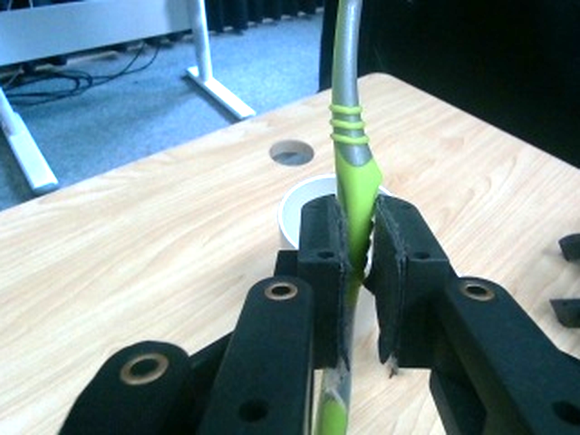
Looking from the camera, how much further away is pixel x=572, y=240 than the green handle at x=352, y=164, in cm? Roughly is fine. 23cm
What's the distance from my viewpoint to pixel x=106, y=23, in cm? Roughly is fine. 146cm
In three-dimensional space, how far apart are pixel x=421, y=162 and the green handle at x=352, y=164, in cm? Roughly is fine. 37cm
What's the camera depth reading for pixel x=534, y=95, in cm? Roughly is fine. 111cm
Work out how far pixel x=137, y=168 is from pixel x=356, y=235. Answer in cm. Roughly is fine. 36cm
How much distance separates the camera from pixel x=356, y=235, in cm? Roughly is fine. 11cm
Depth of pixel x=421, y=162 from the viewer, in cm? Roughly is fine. 44cm
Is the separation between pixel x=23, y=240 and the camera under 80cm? yes
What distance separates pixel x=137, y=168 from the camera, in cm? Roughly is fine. 41cm
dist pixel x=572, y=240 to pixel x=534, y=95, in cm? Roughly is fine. 99cm
